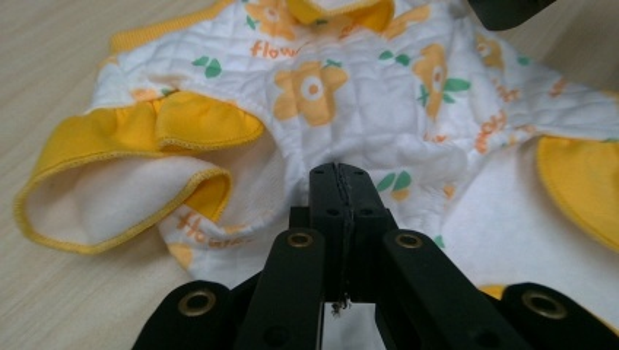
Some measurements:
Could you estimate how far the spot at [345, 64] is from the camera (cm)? 11.5cm.
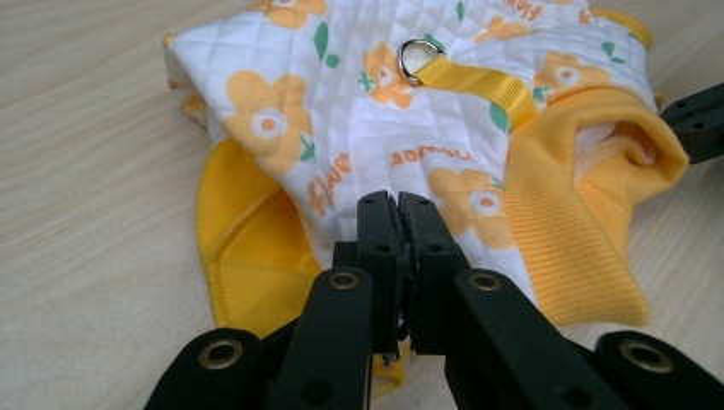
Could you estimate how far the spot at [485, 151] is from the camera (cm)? 12.4cm.
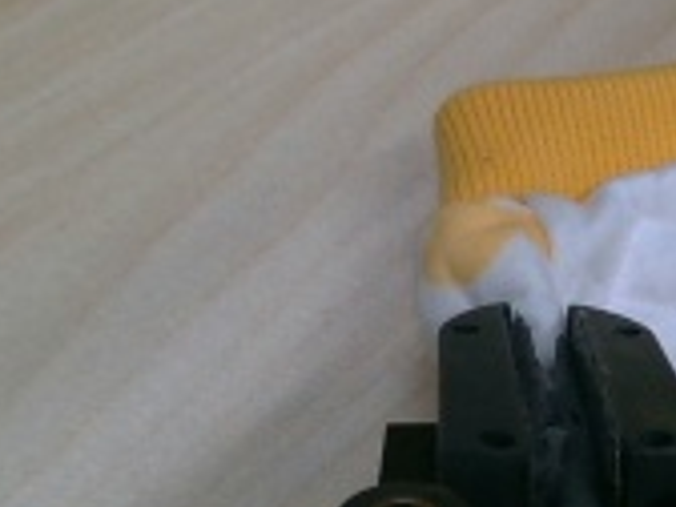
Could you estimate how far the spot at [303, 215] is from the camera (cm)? 14.6cm.
